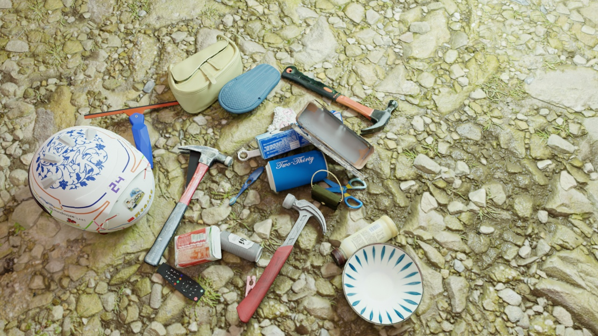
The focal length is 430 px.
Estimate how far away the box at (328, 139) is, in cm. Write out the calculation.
Edges: (299, 112), (366, 162)
Real size across the view ≈ 20.6 cm
Size in pixels = √((366 − 299)² + (162 − 112)²) = 84 px
Depth = focal length × real size ÷ size in pixels = 430 × 20.6 ÷ 84 = 105.5 cm
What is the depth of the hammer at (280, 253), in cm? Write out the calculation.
Edges: (300, 199), (246, 322)
Real size across the view ≈ 31.2 cm
Size in pixels = √((300 − 246)² + (322 − 199)²) = 134 px
Depth = focal length × real size ÷ size in pixels = 430 × 31.2 ÷ 134 = 100.1 cm
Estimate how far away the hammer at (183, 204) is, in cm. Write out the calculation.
Edges: (223, 154), (144, 261)
Real size across the view ≈ 33.1 cm
Size in pixels = √((223 − 144)² + (261 − 154)²) = 133 px
Depth = focal length × real size ÷ size in pixels = 430 × 33.1 ÷ 133 = 107.0 cm
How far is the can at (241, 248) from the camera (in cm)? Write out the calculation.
Edges: (220, 237), (261, 255)
Real size across the view ≈ 10.5 cm
Size in pixels = √((261 − 220)² + (255 − 237)²) = 45 px
Depth = focal length × real size ÷ size in pixels = 430 × 10.5 ÷ 45 = 100.3 cm
